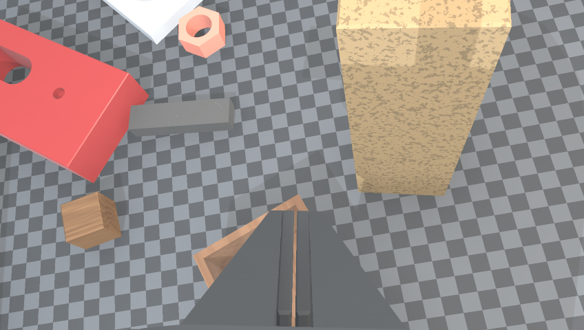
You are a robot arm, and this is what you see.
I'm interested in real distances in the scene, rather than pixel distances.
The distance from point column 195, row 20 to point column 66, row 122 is 99 mm.
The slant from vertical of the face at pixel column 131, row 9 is 90 degrees.
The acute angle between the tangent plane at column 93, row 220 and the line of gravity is 90 degrees.
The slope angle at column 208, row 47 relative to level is 90 degrees.
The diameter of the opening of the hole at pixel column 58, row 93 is 7 mm.
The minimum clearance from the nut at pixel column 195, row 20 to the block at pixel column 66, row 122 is 37 mm.
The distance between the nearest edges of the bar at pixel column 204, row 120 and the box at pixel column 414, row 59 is 75 mm.
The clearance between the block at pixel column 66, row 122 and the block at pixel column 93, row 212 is 16 mm.
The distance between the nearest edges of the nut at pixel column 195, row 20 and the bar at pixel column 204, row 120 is 35 mm.
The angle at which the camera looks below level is 68 degrees.
